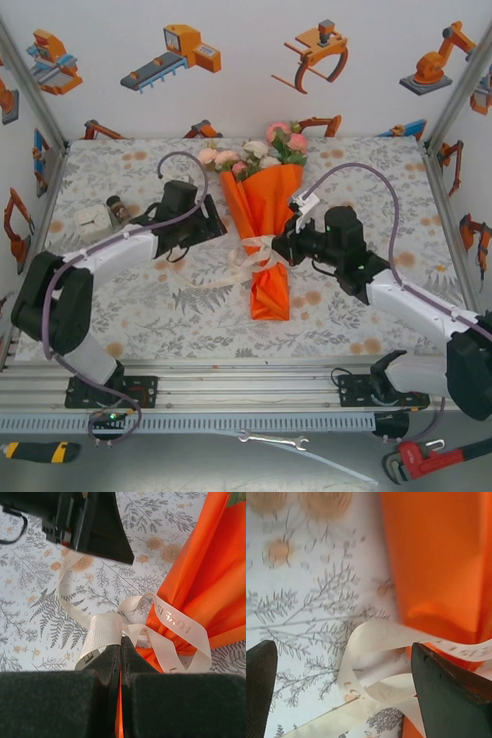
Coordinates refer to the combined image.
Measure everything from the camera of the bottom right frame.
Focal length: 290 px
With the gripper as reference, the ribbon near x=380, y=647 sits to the right.
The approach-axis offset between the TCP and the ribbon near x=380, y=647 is 5.2 cm.
